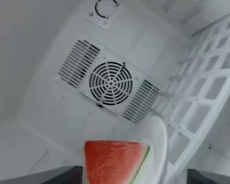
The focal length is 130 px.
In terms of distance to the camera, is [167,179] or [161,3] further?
[161,3]

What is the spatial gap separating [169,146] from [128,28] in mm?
230

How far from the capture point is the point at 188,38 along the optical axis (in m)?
0.251

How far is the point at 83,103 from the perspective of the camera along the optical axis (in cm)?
26.3

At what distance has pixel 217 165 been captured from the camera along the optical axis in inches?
7.59

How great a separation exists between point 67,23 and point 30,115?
7.77 inches

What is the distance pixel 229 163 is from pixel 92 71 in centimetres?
31.6

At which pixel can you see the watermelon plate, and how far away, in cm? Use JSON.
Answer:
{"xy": [152, 162], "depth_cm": 12.4}

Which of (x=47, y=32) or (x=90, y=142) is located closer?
(x=90, y=142)

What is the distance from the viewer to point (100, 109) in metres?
0.265

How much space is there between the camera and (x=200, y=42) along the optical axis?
0.198 meters

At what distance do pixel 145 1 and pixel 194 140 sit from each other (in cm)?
26.2

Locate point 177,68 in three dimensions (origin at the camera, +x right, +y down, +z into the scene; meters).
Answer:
(0.120, -0.049, 0.244)

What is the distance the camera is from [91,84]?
259 millimetres

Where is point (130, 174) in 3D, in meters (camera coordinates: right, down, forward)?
(0.015, 0.094, 0.136)

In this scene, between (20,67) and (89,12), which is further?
(89,12)

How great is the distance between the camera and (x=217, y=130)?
0.241m

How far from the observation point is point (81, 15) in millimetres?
250

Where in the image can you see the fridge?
(21, 13)
